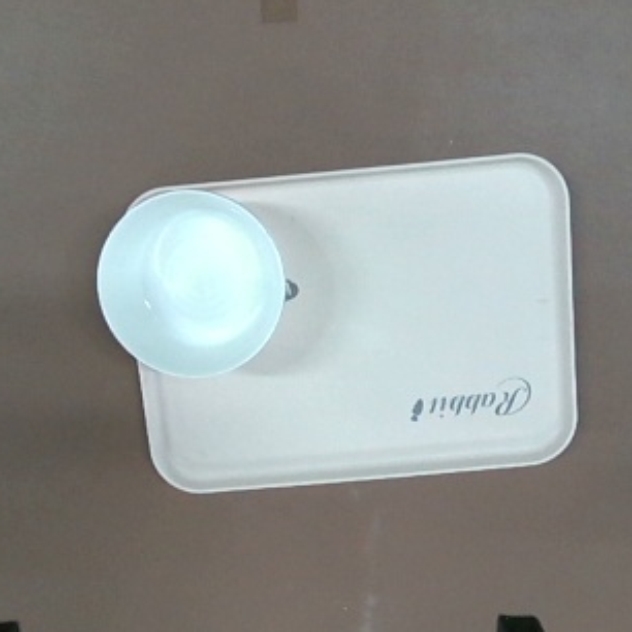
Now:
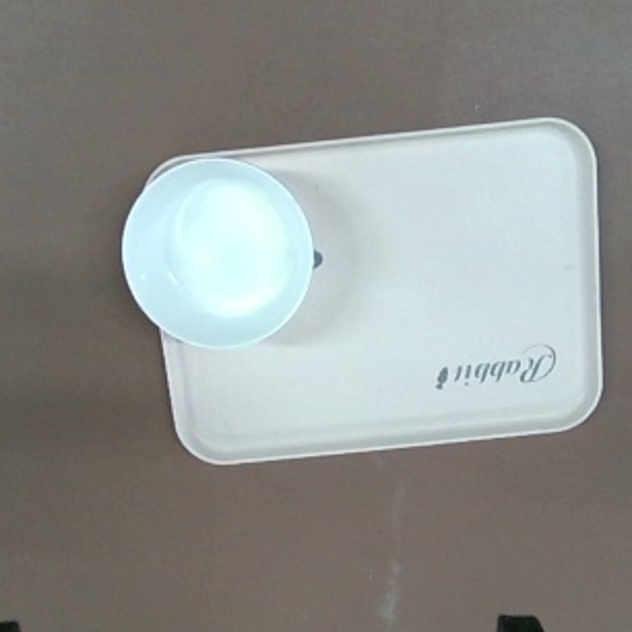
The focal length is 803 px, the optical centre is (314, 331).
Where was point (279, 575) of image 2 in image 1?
[254, 605]
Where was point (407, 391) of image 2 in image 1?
[382, 422]
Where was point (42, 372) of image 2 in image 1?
[21, 398]
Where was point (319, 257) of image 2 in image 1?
[294, 288]
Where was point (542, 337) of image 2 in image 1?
[516, 370]
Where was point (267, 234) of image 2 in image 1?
[242, 265]
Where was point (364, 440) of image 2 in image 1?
[339, 471]
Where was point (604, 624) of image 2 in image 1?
out of view
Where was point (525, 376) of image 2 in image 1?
[500, 409]
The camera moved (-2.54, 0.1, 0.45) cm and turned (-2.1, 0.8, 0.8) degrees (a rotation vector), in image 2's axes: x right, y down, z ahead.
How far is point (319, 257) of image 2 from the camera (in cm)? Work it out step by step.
In image 1: (294, 288)
Lens distortion: small
Corrected for the turn = (294, 288) rotated by (2.1, -0.8, -0.8) degrees = (282, 259)
Parallax in x = 282 - 319 = -37 px
Pixels from centre = 282 - 314 = -32 px
Depth = (focal length · move right - pixels from centre · move ahead) / parallax = (803 · (-2.54) - (-32) · 0.45) / (-37) = (-2039.62 - (-14.4)) / (-37) = -2025.22 / (-37) = 54.7 cm
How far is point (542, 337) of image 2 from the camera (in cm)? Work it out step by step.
In image 1: (516, 370)
Lens distortion: small
Corrected for the turn = (516, 370) rotated by (2.1, -0.8, -0.8) degrees = (504, 338)
Parallax in x = 504 - 542 = -38 px
Pixels from centre = 504 - 314 = 190 px
Depth = (focal length · move right - pixels from centre · move ahead) / parallax = (803 · (-2.54) - 190 · 0.45) / (-38) = (-2039.62 - 85.5) / (-38) = -2125.12 / (-38) = 55.9 cm
